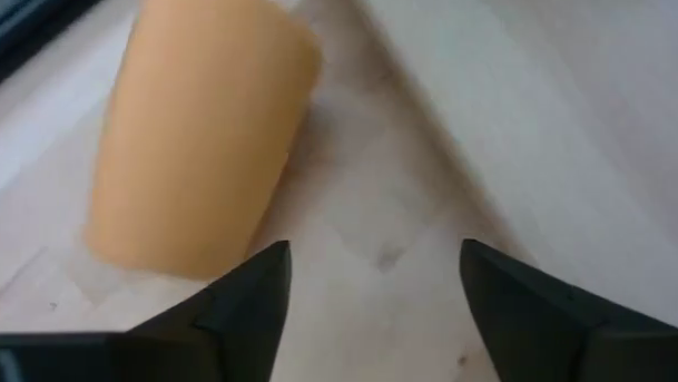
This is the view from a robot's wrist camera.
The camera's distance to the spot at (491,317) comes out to 8.7 centimeters.
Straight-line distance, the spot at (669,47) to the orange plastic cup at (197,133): 17.1 centimeters.
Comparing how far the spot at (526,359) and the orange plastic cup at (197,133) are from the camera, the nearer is the spot at (526,359).
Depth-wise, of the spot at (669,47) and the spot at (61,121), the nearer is the spot at (669,47).
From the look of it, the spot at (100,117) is 20.5 centimeters from the camera.
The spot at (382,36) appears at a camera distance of 14.8 centimeters.
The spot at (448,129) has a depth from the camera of 13.0 centimeters.
